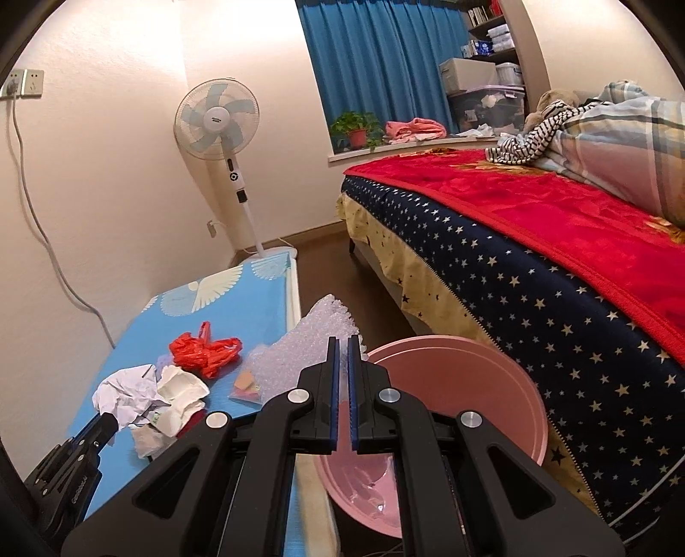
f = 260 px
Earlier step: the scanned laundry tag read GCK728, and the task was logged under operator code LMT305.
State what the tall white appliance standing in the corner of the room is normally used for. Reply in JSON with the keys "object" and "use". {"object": "standing fan", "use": "blowing air to cool people or a room"}
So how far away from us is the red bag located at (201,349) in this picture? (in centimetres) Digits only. 33.8
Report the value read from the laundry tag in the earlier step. GCK728
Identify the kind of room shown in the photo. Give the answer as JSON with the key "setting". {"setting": "bedroom"}
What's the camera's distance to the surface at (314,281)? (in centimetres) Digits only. 125.5
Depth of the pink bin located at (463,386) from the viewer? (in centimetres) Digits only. 31.5
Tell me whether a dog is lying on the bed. No, there is no dog on the bed.
